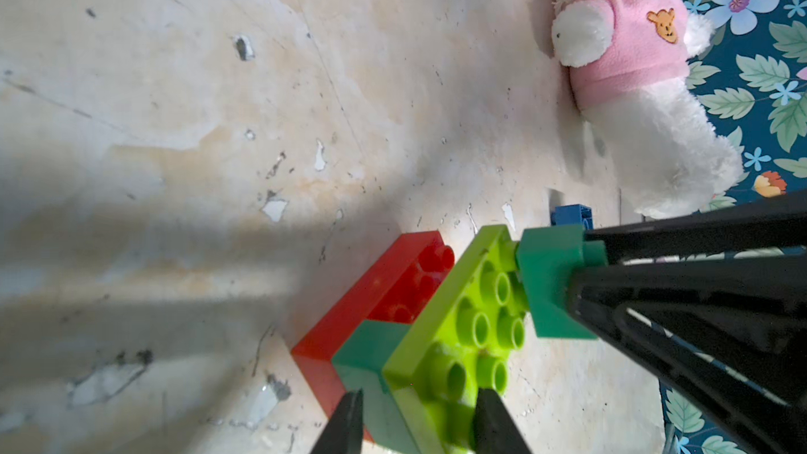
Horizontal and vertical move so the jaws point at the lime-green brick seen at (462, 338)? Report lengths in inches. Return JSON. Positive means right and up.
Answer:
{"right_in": 0.4, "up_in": 0.8}
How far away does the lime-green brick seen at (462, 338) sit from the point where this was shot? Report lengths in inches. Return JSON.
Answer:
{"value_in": 3.5}
